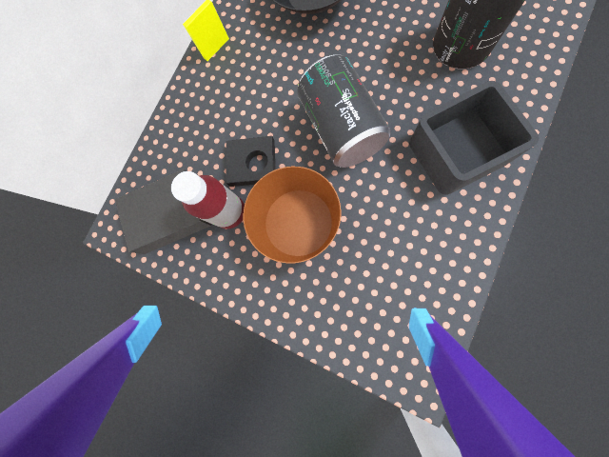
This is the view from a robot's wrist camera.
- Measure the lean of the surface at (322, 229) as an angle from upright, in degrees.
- 90°.
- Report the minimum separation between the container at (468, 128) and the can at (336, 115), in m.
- 0.030m.
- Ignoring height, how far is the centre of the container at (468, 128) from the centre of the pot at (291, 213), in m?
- 0.220m.
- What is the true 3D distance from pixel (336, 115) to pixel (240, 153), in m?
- 0.140m.
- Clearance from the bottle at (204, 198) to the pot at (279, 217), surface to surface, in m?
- 0.020m.
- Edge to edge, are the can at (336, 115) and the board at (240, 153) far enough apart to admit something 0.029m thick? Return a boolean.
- True
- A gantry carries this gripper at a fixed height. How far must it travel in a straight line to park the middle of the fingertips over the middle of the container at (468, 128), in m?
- 0.247m.
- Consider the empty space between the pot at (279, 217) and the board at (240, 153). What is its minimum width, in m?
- 0.019m.
